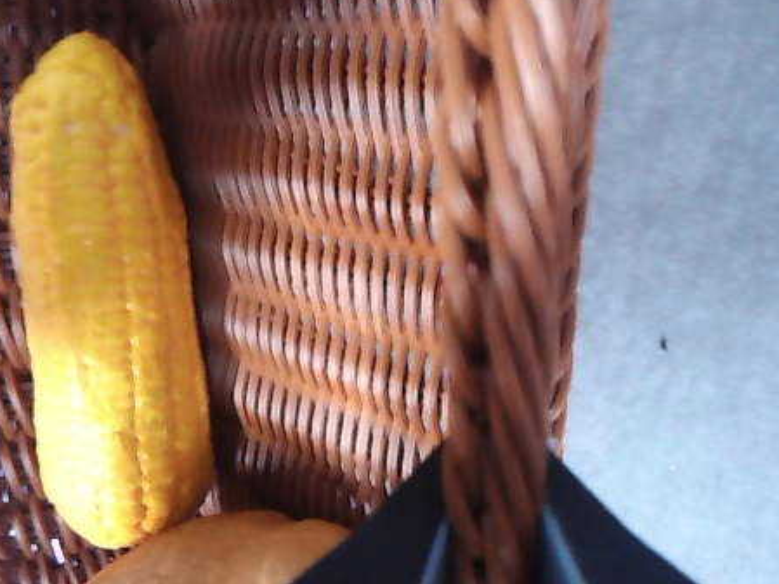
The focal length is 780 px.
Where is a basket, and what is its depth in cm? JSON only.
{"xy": [370, 64], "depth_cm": 17.1}
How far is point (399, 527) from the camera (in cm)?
9.6
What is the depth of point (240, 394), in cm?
21.0
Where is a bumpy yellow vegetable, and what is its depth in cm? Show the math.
Pixel: (99, 222)
Edge pixels: (77, 35), (135, 541)
Size in the image = sqrt((135 - 77)**2 + (541 - 35)**2) = 509 px
True size ~ 12.4 cm
Distance from the camera = focal length * true size / size in the image = 780 * 12.4 / 509 = 19.0 cm
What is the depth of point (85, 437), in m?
0.187
